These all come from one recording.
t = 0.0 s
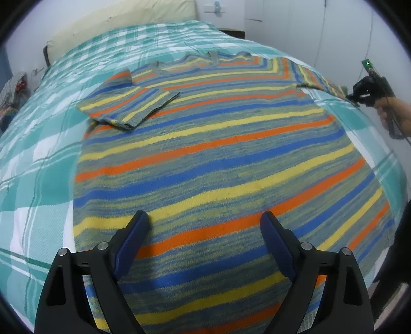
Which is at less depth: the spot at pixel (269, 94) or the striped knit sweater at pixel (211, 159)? The striped knit sweater at pixel (211, 159).
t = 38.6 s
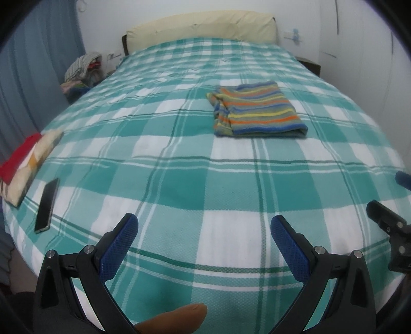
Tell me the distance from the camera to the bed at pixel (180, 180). Around 23.8 centimetres.
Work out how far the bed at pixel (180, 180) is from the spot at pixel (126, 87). Around 74.9 centimetres.
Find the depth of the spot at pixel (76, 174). Around 27.5 centimetres.
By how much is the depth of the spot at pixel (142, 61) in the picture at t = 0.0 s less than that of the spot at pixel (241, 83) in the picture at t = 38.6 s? 13.2 centimetres.
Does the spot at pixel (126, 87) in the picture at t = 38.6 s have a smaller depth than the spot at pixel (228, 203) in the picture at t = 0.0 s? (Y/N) N.
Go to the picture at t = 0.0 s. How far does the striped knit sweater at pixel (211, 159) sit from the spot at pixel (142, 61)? Around 39.2 centimetres.
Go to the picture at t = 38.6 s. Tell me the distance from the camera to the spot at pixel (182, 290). Around 13.4 centimetres.
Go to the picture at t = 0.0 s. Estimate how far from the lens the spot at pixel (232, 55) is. Around 32.5 centimetres.
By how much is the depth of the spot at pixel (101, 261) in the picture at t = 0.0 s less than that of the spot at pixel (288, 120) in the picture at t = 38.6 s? 22.9 centimetres.
